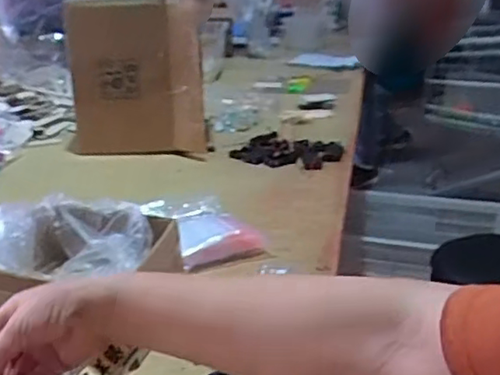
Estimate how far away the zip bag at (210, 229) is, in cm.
82.9
